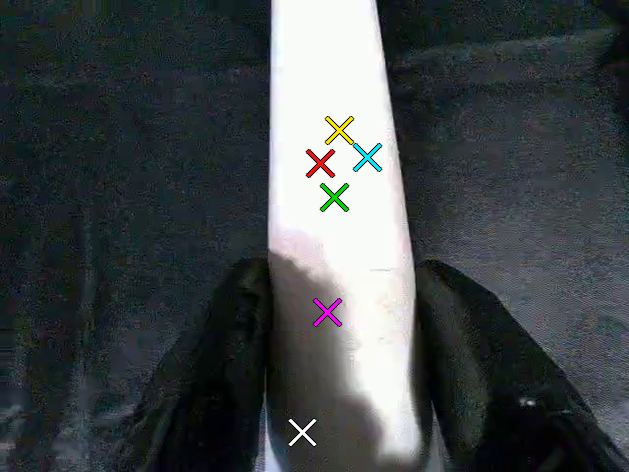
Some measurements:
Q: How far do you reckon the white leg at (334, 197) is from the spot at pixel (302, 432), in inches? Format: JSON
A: {"estimate_in": 2.1}
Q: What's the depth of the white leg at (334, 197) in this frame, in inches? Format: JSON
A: {"estimate_in": 3.7}
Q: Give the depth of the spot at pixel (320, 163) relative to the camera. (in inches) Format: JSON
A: {"estimate_in": 3.9}
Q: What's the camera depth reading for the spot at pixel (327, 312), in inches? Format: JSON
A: {"estimate_in": 3.4}
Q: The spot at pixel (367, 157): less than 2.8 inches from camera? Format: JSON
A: {"estimate": false}
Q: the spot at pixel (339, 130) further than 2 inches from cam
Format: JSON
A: {"estimate": true}
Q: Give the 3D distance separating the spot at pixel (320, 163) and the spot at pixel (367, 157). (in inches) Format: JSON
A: {"estimate_in": 0.5}
